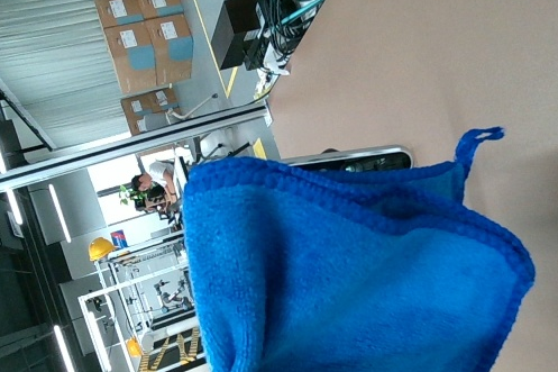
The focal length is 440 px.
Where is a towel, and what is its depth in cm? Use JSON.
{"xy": [356, 291], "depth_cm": 15.6}
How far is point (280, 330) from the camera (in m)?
0.15
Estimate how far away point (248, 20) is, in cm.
103.3
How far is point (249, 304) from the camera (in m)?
0.14
